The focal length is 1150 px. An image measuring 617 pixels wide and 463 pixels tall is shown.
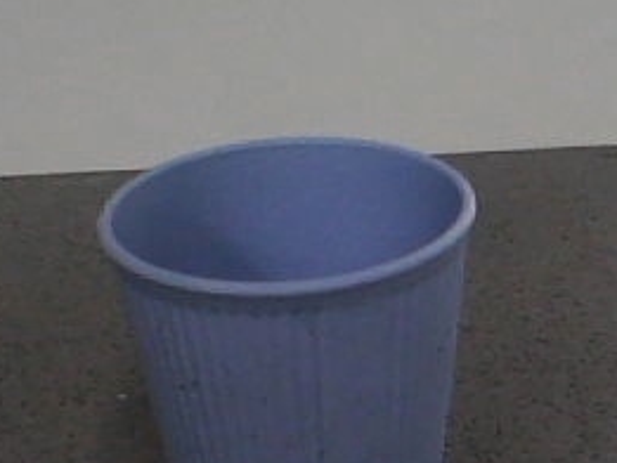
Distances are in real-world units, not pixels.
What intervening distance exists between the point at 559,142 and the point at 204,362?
355 mm

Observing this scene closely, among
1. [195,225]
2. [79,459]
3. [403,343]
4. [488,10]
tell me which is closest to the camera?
[403,343]

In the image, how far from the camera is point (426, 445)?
256 mm

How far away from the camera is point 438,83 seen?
536mm

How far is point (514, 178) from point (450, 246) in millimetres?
296

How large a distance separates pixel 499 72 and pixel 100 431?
26.4cm

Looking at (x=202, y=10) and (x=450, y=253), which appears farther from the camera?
(x=202, y=10)

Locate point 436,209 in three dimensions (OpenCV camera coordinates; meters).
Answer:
(0.029, -0.005, 0.264)

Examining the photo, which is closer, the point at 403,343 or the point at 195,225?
the point at 403,343

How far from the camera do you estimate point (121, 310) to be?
0.437m

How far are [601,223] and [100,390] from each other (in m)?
0.217

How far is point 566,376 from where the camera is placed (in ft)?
1.236

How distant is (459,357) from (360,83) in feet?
0.603

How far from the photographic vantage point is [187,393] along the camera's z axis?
0.239 meters

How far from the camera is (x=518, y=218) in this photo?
0.484 meters

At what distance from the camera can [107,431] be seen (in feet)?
1.204

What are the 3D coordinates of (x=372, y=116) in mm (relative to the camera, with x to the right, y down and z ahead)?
(30, -54, 543)

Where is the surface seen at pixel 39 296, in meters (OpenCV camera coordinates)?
(-0.104, 0.025, 0.453)

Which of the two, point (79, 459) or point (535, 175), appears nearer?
point (79, 459)

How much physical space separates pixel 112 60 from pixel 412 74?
136 mm

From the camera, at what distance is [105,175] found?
0.553 m

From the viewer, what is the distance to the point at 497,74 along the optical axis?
533mm

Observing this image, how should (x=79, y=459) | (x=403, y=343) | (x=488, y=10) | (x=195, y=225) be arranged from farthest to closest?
(x=488, y=10), (x=79, y=459), (x=195, y=225), (x=403, y=343)
